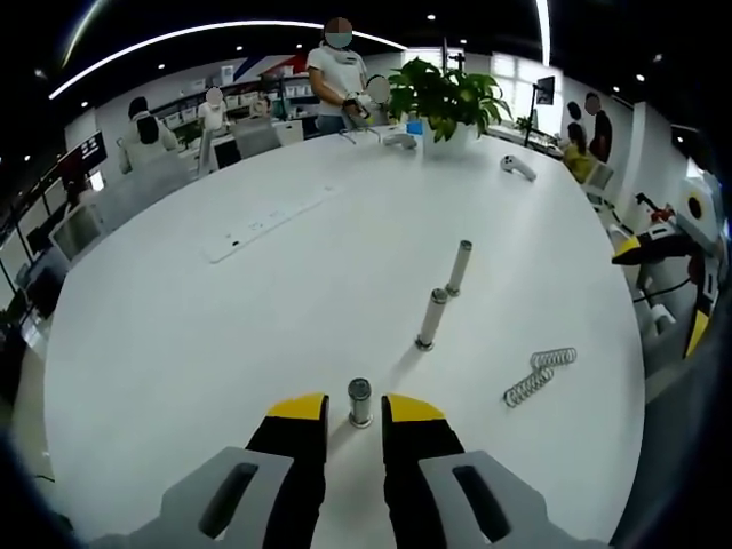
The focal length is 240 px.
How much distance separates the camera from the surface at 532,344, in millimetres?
181 mm
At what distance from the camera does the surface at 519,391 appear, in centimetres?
15.1 cm
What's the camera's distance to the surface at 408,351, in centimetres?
18.9 cm
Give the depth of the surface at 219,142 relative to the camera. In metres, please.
2.075 m
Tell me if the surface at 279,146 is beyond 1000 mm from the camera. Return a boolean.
True
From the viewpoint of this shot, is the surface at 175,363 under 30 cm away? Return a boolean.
True
